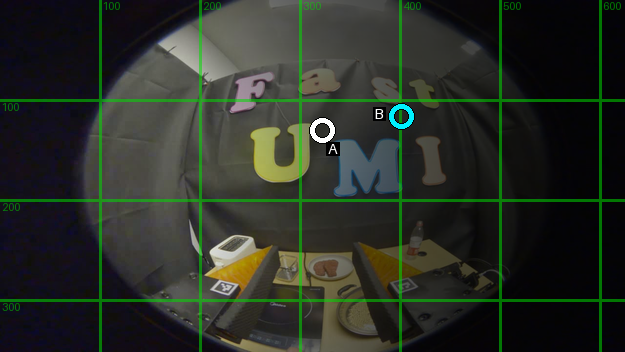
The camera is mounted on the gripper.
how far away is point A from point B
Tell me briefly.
About 519 mm apart.
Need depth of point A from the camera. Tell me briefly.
814 mm, roughly.
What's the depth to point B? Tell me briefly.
Roughly 783 mm from the viewpoint.
